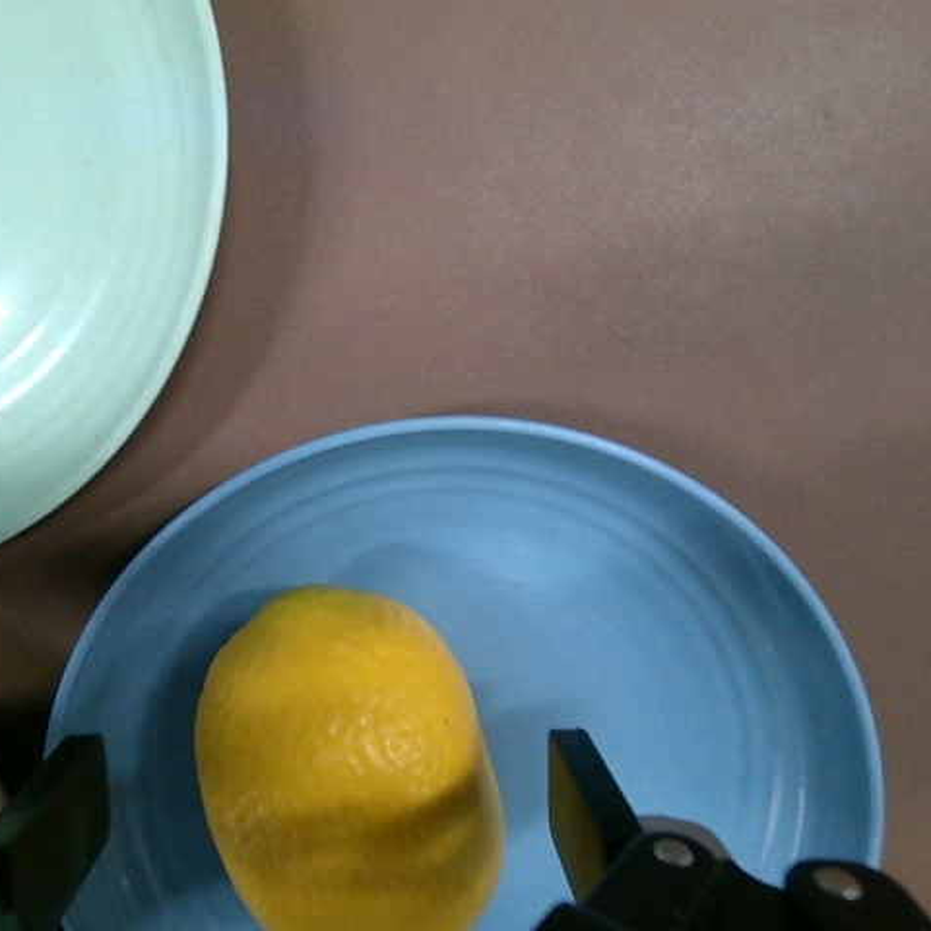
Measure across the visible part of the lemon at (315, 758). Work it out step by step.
Physical size ≈ 5.6 cm
Edges: (196, 758), (487, 758)
Size in pixels = 487 - 196 = 291 px
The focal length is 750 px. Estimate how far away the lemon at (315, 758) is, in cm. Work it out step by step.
Depth = focal length × physical size / size in pixels = 750 × 5.6 / 291 = 14.4 cm
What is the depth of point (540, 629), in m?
0.183
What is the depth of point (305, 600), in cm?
15.3
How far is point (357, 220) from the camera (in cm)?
17.6
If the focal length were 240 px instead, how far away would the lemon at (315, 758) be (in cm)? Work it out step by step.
Depth = focal length × physical size / size in pixels = 240 × 5.6 / 291 = 4.6 cm
